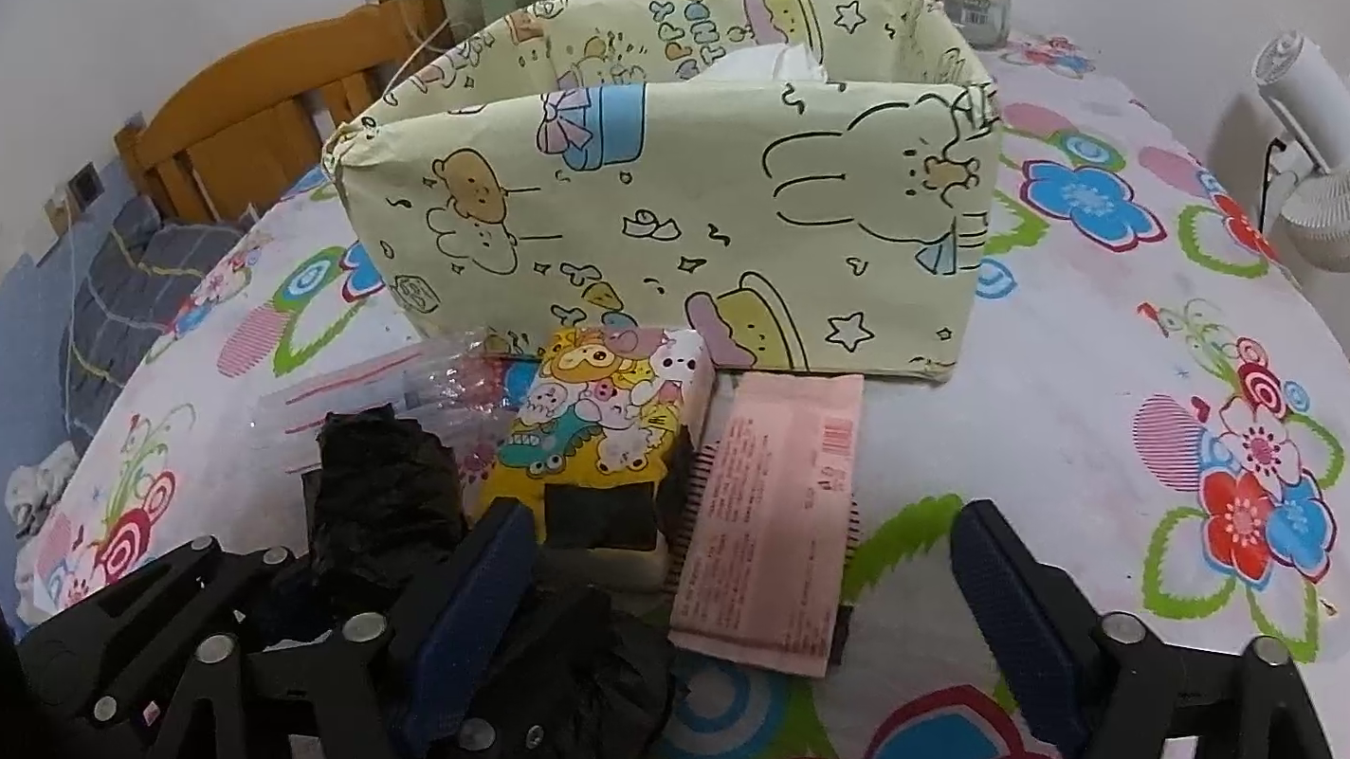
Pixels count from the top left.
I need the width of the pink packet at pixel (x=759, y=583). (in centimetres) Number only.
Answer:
4
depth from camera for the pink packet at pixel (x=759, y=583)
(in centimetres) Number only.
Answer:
13
